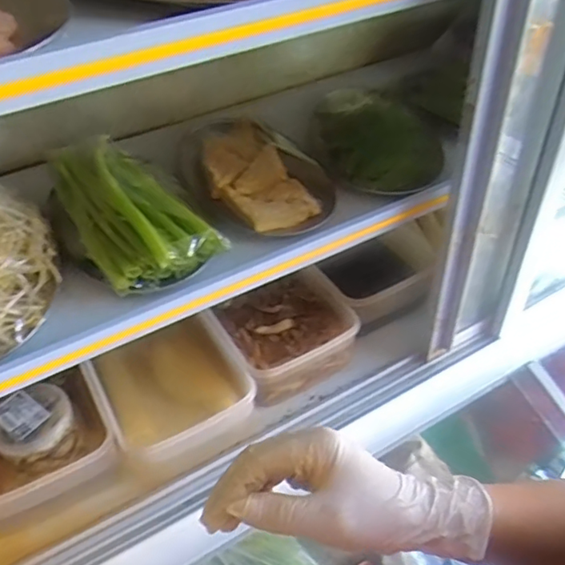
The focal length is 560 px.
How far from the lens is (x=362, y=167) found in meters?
0.69

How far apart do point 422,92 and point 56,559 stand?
0.77 meters

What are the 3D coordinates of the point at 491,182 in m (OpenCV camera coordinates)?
(0.230, -0.109, 0.615)

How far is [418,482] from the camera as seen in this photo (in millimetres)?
334

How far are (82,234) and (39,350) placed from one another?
13.5 centimetres

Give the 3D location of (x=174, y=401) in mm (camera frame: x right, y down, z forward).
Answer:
(-136, 150, 707)

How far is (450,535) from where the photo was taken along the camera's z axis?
32.2cm

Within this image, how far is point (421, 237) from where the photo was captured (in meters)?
0.86

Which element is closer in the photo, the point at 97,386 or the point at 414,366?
the point at 97,386

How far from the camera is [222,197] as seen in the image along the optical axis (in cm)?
64.7

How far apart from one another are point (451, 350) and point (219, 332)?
319 mm

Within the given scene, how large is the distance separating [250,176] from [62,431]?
36.0cm

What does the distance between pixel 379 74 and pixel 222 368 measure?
51.2 cm

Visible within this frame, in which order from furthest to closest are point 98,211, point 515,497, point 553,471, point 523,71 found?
point 553,471 → point 98,211 → point 523,71 → point 515,497

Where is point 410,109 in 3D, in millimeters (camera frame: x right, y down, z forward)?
(176, -239, 772)

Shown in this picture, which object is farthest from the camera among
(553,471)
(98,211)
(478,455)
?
(478,455)

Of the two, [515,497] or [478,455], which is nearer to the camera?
[515,497]

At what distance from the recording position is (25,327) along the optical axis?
503 mm

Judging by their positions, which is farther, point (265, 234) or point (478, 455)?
point (478, 455)

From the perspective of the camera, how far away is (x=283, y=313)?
0.78 m

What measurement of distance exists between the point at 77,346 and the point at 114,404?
0.22 metres

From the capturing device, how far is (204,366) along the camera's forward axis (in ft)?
2.42

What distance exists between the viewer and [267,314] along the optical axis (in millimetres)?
771
